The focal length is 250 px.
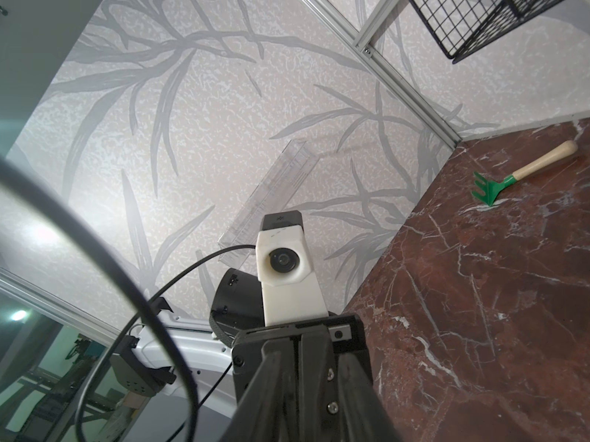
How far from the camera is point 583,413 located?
238mm

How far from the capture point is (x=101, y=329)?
75.1 cm

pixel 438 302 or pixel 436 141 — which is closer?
pixel 438 302

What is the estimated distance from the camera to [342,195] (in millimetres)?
758

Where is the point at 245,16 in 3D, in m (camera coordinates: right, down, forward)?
(-0.129, -0.510, 0.676)

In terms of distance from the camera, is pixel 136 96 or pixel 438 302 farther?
pixel 136 96

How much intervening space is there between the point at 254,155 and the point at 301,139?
14.4 centimetres

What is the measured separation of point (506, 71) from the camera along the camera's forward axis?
478 millimetres

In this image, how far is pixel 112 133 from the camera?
699 millimetres

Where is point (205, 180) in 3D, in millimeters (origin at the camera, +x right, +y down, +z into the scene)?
(-253, -107, 728)

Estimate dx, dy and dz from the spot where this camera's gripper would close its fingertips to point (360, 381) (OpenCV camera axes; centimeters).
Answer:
(1.4, -0.5, -2.0)

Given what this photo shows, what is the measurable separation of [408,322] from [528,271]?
22.4cm

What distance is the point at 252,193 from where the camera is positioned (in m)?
0.740

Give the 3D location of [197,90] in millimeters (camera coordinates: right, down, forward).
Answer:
(-264, -330, 695)

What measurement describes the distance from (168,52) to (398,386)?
90.1 cm

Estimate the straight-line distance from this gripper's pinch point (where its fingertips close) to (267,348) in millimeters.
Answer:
78

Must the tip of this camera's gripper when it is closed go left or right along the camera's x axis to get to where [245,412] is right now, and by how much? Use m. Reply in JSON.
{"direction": "left", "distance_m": 0.019}

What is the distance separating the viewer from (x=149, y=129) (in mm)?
702

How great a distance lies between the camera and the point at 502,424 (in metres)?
0.288

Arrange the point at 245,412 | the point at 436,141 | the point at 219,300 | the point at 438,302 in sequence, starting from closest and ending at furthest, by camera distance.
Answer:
1. the point at 245,412
2. the point at 219,300
3. the point at 438,302
4. the point at 436,141

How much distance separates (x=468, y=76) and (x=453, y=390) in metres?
0.597

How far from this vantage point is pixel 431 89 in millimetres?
652

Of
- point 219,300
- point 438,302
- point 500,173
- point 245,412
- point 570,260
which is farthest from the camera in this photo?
point 500,173

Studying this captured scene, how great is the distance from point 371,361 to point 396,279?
190 millimetres

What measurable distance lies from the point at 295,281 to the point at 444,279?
1.421 ft

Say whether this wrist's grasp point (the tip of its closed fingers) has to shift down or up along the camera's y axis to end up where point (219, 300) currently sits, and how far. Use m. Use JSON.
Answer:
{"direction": "down", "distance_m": 0.024}
